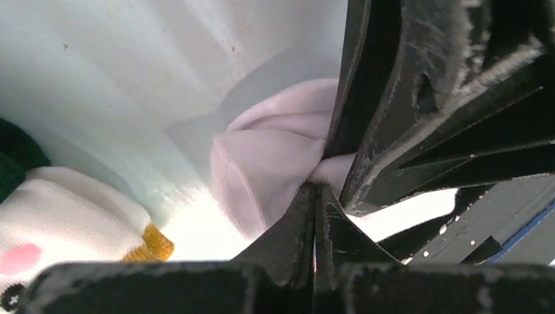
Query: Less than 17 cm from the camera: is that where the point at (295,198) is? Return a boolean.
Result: true
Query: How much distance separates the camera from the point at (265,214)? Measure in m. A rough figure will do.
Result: 0.13 m
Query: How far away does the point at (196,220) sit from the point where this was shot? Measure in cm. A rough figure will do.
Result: 16 cm
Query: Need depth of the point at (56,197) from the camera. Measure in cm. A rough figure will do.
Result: 12 cm
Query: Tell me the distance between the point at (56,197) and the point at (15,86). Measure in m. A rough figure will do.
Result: 0.04 m
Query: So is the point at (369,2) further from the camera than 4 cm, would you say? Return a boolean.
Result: true
